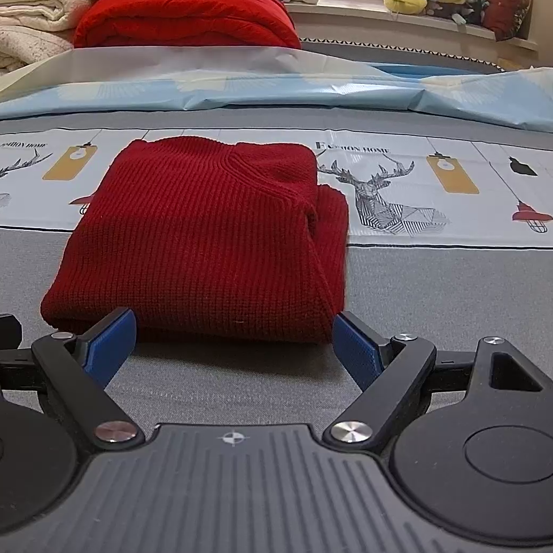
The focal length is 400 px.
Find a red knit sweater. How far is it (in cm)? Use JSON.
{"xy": [204, 235], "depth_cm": 31.7}
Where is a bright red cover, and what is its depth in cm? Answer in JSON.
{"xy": [236, 11], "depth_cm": 82.0}
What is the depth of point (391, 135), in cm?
66.0
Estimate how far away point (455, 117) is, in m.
0.736
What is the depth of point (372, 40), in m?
1.255
